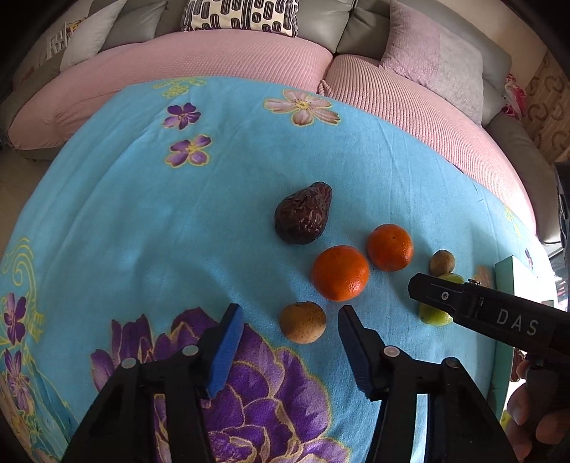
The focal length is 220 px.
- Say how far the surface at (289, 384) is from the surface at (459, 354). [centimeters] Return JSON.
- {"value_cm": 15.9}
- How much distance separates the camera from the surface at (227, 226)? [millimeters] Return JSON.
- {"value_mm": 144}
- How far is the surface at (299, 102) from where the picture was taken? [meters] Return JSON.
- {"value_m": 0.220}
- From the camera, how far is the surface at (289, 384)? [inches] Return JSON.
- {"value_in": 4.4}
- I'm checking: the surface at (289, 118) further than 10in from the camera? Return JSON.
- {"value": false}
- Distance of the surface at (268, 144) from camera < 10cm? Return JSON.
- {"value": false}
